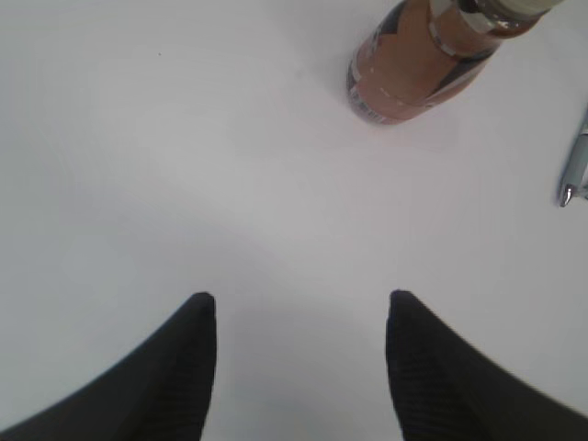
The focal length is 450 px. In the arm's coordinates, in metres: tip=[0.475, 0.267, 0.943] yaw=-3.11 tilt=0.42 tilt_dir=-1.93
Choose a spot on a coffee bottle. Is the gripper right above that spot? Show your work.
Coffee bottle: pixel (423, 65)
Where the gripper would land: (252, 260)
Offset right in the picture ≈ 0.072 m
Offset up in the picture ≈ 0.100 m
Picture right, in the arm's axes = (cos(yaw), sin(yaw)) = (cos(-3.11), sin(-3.11)) = (-1.000, -0.032)
Picture up, in the arm's axes = (-sin(yaw), cos(yaw)) = (0.032, -1.000)
Move = offset right × picture right + offset up × picture up = 0.072 × (-1.000, -0.032) + 0.100 × (0.032, -1.000) = (-0.069, -0.102) m
Target = tip + move = (0.475, 0.267) + (-0.069, -0.102) = (0.406, 0.165) m
Length of the move = √((-0.069)² + (-0.102)²) = 0.123 m
Lined up (within 0.02 m)? 0.123 ≥ 0.02, so no
